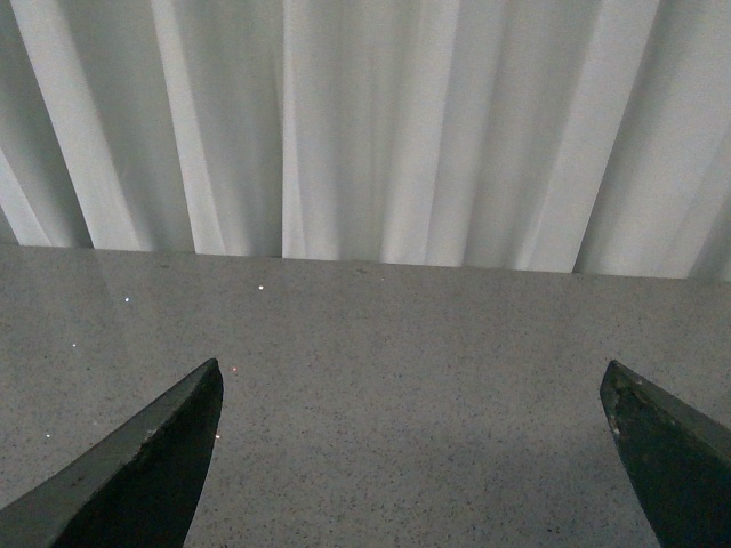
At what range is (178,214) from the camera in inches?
26.00

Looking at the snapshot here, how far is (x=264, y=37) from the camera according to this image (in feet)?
1.75

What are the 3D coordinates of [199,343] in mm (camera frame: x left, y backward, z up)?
(184, -505, -69)

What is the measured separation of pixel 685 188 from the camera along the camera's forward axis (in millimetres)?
584

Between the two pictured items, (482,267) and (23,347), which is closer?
(23,347)

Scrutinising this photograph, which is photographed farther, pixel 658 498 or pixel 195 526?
pixel 195 526

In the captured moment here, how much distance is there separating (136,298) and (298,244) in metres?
0.22

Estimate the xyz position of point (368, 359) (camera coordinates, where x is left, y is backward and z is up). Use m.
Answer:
(-0.003, -0.493, -0.084)

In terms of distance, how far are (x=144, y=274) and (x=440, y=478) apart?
475 millimetres

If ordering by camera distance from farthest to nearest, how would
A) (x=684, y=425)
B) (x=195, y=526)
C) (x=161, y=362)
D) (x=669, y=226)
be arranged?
(x=669, y=226) > (x=161, y=362) > (x=195, y=526) > (x=684, y=425)

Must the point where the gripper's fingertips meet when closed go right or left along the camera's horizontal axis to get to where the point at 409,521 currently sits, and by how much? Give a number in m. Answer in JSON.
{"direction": "right", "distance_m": 0.024}

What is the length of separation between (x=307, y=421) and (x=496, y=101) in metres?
0.42

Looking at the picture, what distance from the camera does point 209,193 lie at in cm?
60.4

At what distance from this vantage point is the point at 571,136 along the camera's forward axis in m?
0.55

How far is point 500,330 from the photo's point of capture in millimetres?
546

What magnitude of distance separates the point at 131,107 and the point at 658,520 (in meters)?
0.66

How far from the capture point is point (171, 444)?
0.08m

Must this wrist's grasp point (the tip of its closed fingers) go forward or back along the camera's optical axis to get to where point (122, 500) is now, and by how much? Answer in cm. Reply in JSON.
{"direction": "back", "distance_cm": 3.6}

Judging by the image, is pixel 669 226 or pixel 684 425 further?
pixel 669 226

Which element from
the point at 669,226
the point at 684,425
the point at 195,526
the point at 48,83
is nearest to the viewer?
the point at 684,425

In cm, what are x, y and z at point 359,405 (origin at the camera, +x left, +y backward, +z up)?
(0.6, -43.7, -12.0)

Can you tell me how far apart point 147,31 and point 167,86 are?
6.3 cm

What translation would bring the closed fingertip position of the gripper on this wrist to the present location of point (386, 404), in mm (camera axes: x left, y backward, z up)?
(-12, -336, -98)

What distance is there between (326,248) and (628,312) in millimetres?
416

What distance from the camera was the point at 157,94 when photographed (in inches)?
22.16

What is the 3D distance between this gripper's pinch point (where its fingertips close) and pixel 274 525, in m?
0.29

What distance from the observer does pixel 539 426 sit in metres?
0.42
